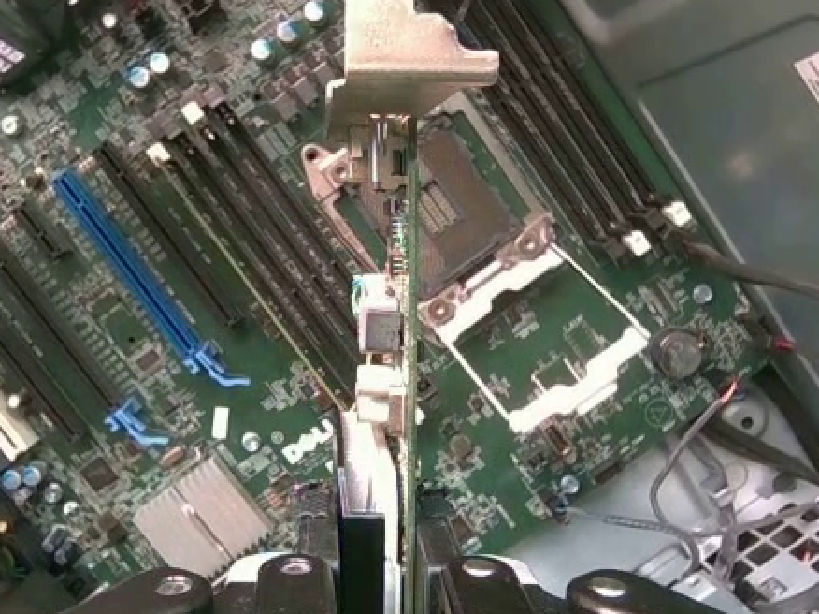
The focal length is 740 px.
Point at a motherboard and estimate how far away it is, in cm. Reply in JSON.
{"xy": [111, 294], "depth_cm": 30.8}
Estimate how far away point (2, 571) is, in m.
0.282
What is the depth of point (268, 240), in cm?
30.6
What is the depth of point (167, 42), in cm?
29.9
